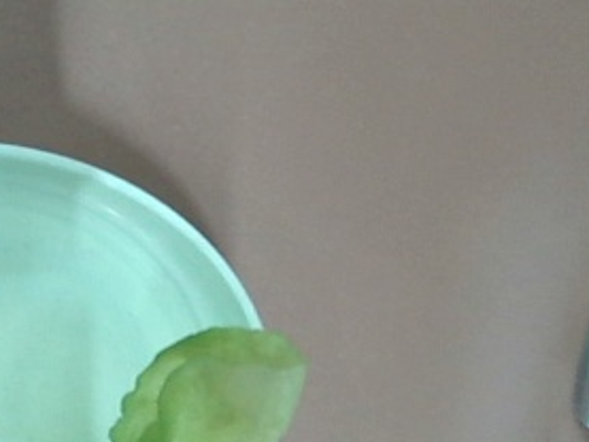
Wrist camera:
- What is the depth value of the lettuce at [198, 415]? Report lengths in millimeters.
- 176 mm
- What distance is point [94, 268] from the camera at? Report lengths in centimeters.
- 22.7 cm
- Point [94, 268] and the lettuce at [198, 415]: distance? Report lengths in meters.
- 0.068 m
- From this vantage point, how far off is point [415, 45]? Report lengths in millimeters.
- 271 mm
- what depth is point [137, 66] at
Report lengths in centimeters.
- 23.0 cm
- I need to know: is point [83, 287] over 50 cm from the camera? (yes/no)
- no
